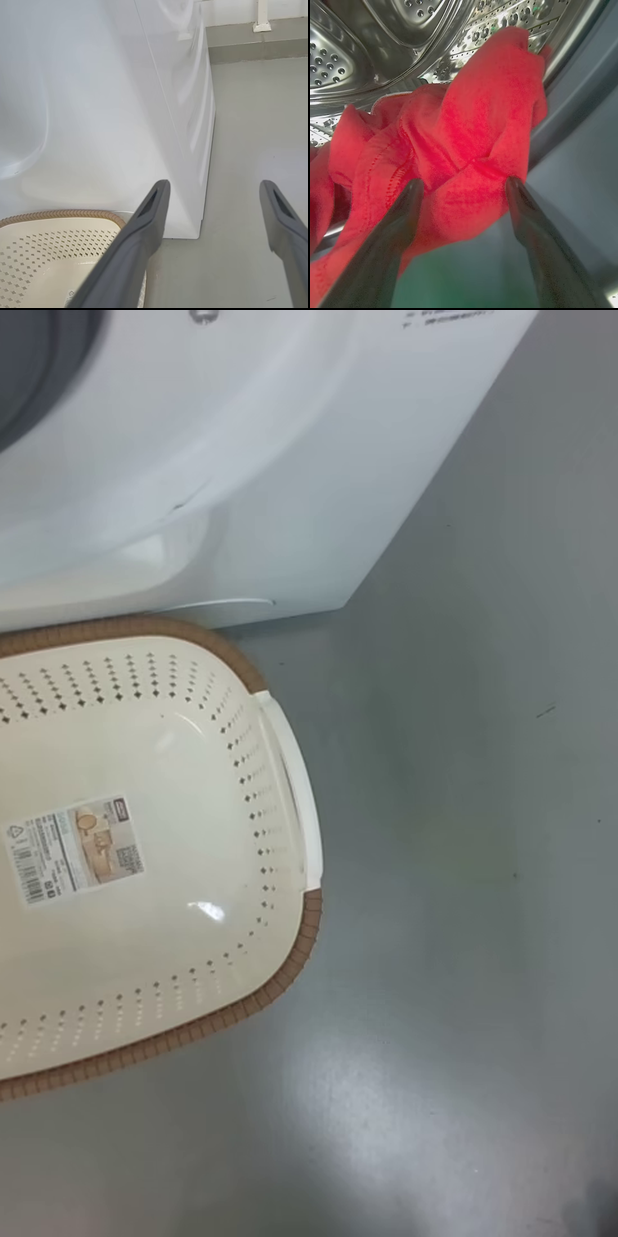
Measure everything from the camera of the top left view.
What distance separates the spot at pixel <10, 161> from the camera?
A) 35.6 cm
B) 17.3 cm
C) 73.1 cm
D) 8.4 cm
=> A)
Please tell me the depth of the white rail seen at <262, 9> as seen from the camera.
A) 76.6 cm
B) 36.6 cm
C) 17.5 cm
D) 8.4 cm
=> A)
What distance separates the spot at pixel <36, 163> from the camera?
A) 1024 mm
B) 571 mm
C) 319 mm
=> C)
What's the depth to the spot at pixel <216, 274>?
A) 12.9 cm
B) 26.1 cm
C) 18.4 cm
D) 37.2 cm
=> D)
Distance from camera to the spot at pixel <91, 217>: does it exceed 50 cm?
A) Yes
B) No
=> B)
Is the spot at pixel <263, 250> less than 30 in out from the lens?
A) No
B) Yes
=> B)
